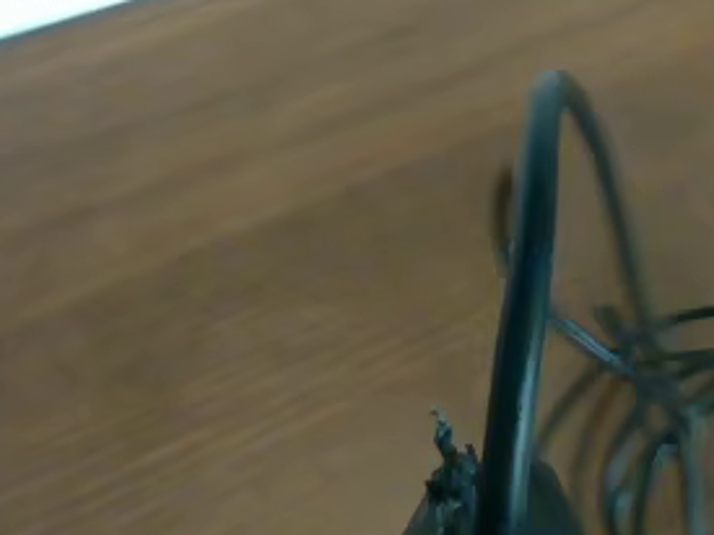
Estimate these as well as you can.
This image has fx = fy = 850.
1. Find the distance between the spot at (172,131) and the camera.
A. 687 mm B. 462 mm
B
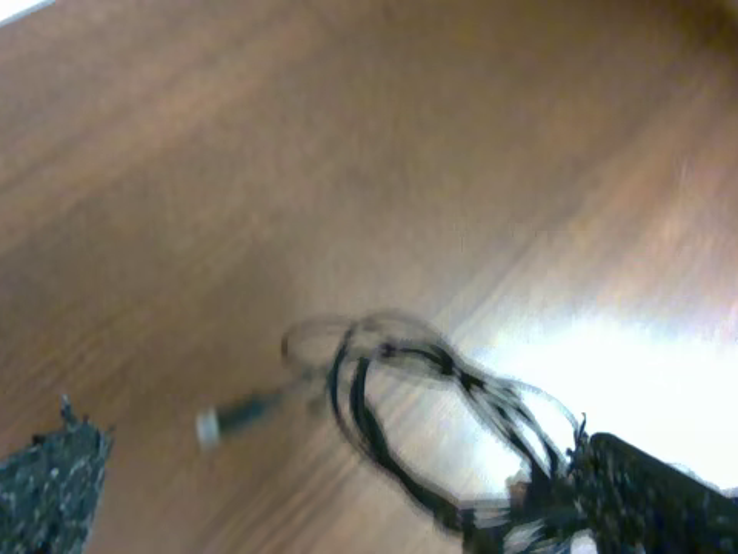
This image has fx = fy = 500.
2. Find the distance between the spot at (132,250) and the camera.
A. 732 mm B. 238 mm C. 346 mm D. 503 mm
C
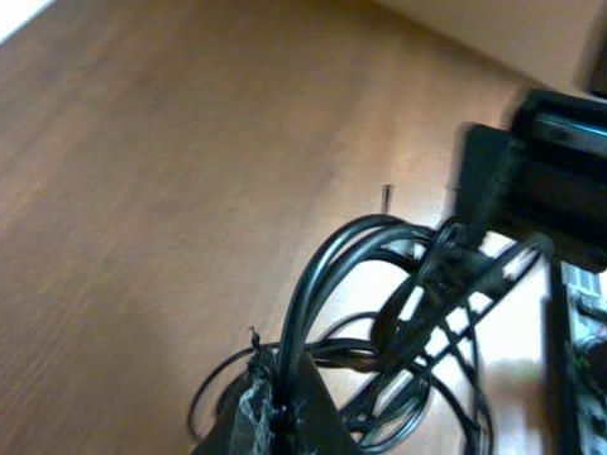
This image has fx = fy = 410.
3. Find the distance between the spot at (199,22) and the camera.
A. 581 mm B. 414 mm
A
